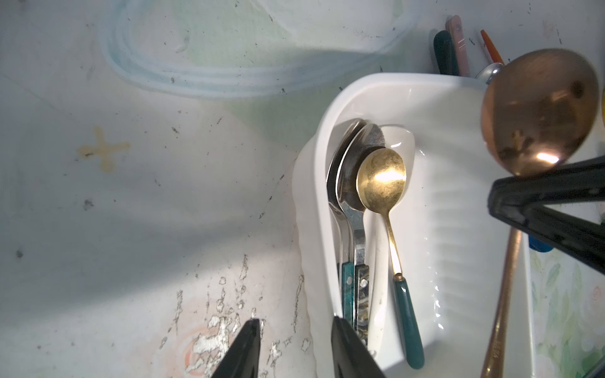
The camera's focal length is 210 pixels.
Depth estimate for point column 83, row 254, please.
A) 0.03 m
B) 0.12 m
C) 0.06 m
B) 0.12 m
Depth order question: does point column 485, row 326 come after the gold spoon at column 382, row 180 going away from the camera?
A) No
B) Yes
B) Yes
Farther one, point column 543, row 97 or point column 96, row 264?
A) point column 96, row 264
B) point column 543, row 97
A) point column 96, row 264
